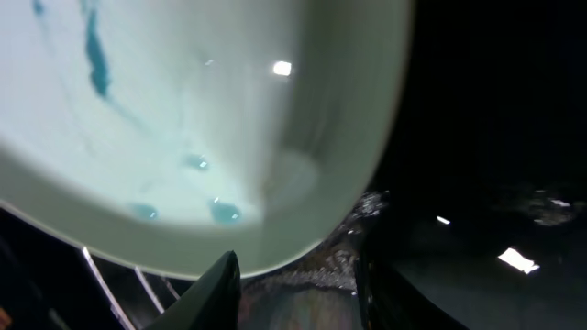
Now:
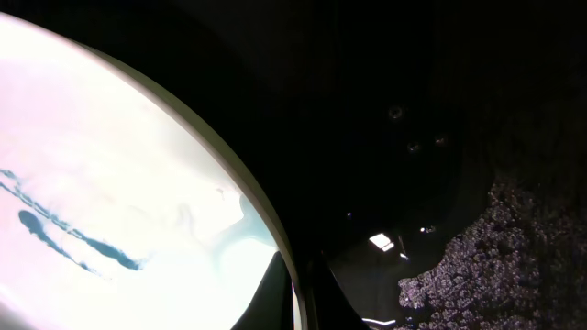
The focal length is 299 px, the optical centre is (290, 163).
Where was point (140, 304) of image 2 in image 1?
out of view
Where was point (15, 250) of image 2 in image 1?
out of view
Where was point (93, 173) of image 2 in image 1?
out of view
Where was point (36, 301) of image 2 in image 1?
out of view
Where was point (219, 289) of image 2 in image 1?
out of view
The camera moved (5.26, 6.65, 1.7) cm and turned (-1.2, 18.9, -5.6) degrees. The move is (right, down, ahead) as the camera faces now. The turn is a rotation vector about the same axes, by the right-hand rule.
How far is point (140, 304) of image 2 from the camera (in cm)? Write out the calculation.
In image 1: out of view, so can't triangulate
Estimated depth ≈ 13.1 cm
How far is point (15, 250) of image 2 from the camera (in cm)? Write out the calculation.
In image 1: out of view, so can't triangulate
Estimated depth ≈ 13.5 cm
